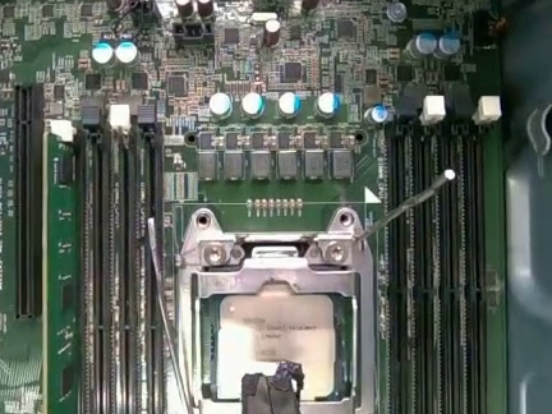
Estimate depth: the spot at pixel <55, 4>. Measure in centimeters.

I'd say 19.3 cm.

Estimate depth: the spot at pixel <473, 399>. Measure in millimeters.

It's about 206 mm away.

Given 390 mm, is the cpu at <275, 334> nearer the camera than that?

yes

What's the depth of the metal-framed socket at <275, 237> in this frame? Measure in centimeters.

It's 19.6 cm away.

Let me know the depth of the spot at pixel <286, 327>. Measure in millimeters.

It's about 194 mm away.

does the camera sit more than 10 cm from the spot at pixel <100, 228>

yes

